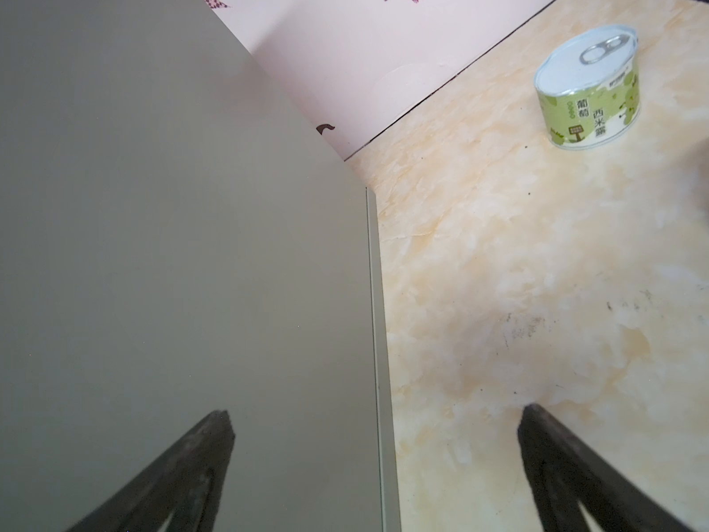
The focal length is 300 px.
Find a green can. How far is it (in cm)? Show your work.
Location: (586, 80)
Endpoints: (579, 35), (607, 141)
Apparent size = sqrt((607 - 579)^2 + (141 - 35)^2) = 110 px
Real size ≈ 9.3 cm
Distance from the camera = focal length * real size / apparent size = 300 * 9.3 / 110 = 25.4 cm
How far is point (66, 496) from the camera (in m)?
0.100
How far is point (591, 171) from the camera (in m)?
0.268
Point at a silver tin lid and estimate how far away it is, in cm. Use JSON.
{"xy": [594, 54], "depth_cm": 25.2}
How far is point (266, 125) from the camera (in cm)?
28.9
